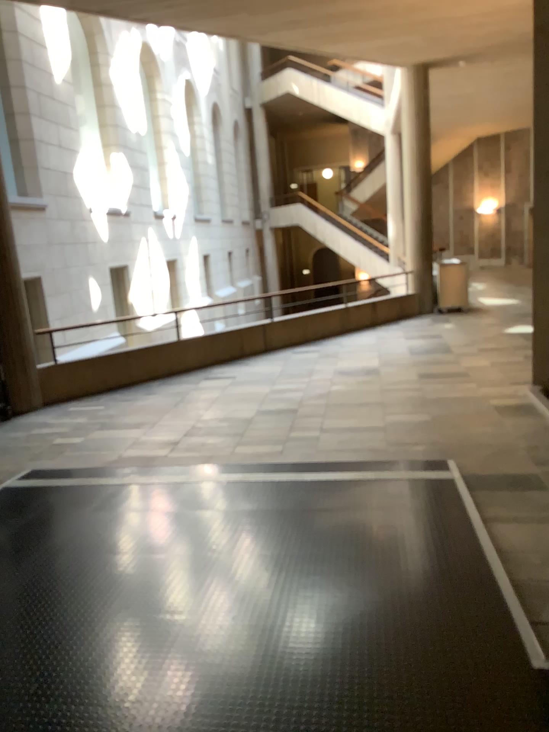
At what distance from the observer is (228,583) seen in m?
2.98

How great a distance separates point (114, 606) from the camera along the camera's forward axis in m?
2.85

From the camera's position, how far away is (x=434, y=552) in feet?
10.5

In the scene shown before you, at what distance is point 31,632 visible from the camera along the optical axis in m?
2.70

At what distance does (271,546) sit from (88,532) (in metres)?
1.18

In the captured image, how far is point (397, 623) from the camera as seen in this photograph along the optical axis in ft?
8.43

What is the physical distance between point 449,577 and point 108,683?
163 cm

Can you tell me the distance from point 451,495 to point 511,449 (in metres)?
1.11

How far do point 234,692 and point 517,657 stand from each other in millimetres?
1105

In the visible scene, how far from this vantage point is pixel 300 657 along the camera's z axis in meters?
2.39

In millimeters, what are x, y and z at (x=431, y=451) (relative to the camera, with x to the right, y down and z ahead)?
(1285, 761, 4840)

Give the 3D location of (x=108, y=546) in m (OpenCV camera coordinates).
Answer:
(-0.97, 1.11, 3.51)

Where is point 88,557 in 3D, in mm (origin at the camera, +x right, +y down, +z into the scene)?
(-1049, 1134, 3391)

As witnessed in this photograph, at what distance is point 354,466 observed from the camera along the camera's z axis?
461 cm

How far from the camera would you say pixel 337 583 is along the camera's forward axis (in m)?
2.93

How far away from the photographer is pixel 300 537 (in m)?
3.44
